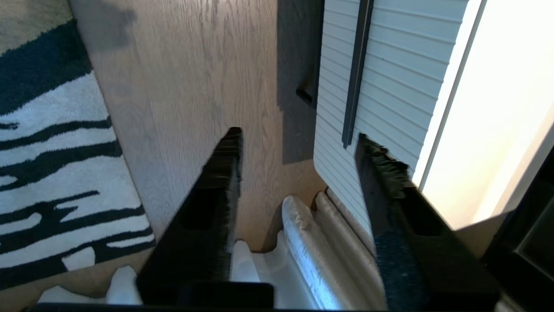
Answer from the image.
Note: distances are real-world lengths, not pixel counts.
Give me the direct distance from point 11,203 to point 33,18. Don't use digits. Thirty-nine centimetres.
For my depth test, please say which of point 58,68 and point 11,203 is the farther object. Point 11,203.
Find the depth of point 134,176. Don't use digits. Seventy centimetres.
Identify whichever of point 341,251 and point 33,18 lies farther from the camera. Point 341,251.
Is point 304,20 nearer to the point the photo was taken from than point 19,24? No.
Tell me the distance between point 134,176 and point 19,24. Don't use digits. Thirty-six centimetres.
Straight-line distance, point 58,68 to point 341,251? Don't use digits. Eighty-one centimetres.
